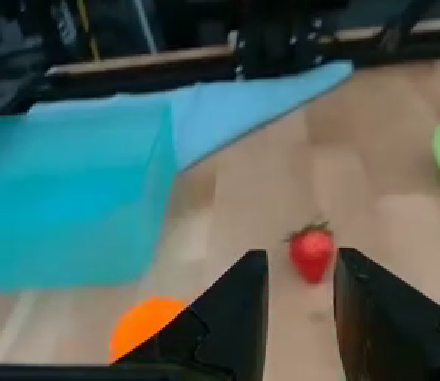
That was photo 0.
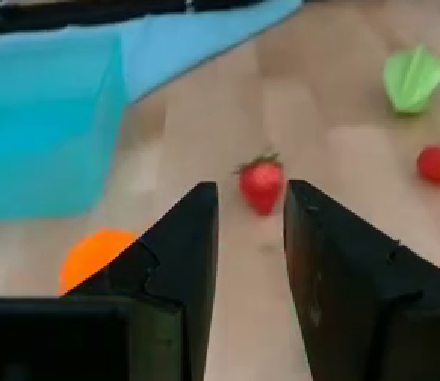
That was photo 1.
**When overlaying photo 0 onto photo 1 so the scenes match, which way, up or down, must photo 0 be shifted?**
up

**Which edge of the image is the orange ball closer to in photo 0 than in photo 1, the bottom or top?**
bottom

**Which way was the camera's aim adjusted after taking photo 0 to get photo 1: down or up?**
down

